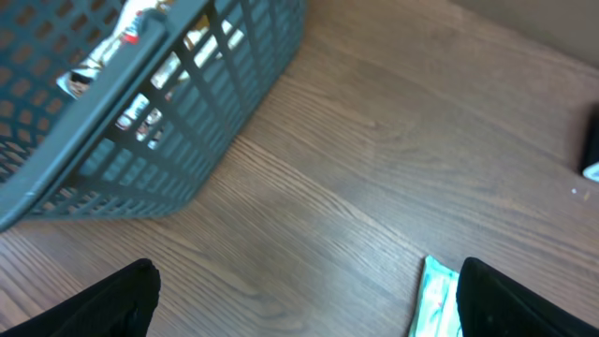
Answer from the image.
Operator: Does the camera see pixel (453, 293) at a greater distance than pixel (484, 194)? Answer yes or no.
Robot: No.
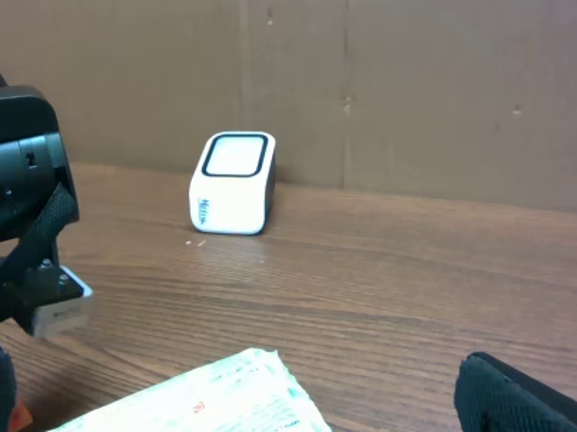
Operator: Does the camera see pixel (391, 6) at a greater distance than pixel (332, 286)? Answer yes or no.
Robot: Yes.
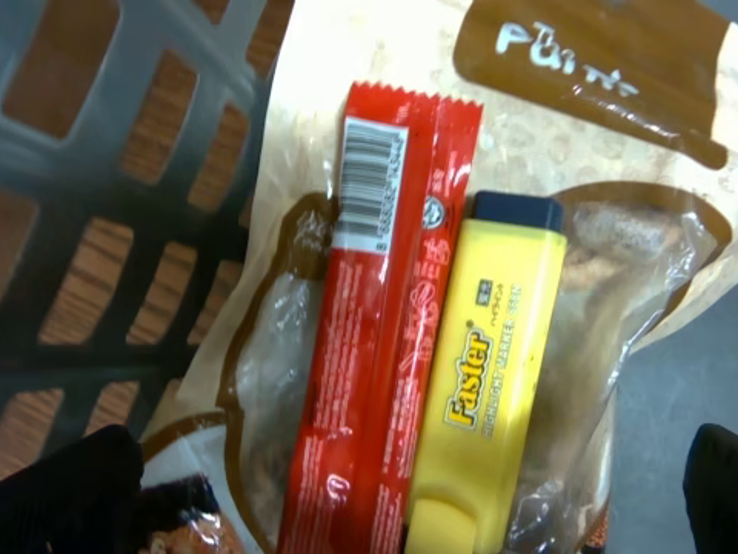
Operator: Does the camera see pixel (120, 163) at a greater distance than pixel (271, 333)? Answer yes or no.
Robot: No.
